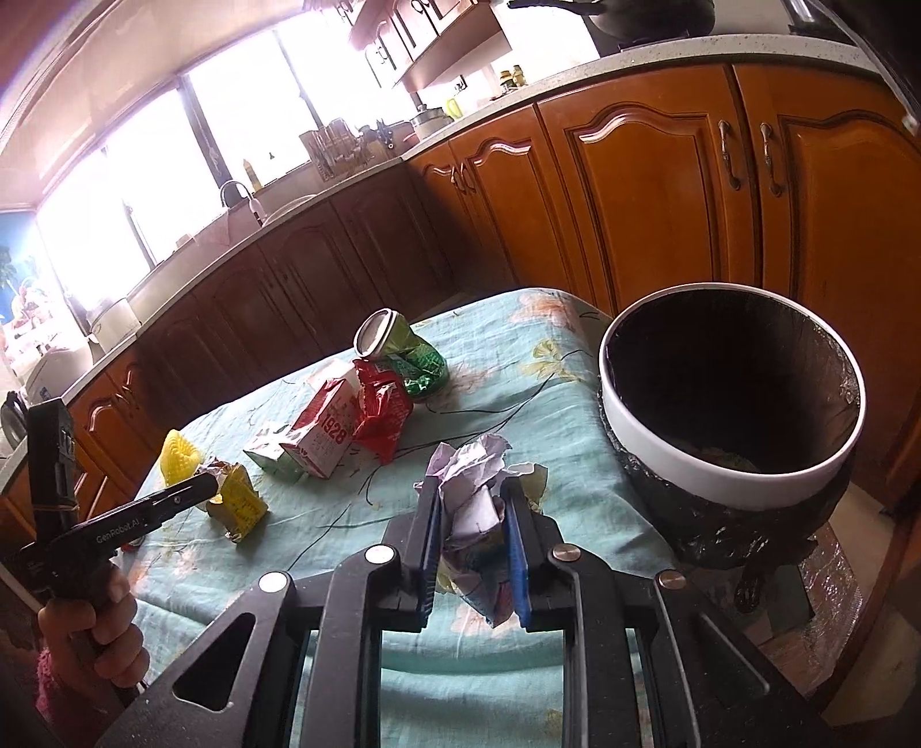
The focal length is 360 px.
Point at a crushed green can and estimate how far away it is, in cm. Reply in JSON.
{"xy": [385, 339], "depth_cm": 26.7}
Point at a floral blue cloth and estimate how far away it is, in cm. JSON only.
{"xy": [461, 681], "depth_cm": 12.3}
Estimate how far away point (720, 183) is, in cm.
36.2
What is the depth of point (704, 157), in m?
0.36
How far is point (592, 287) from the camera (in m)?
0.82
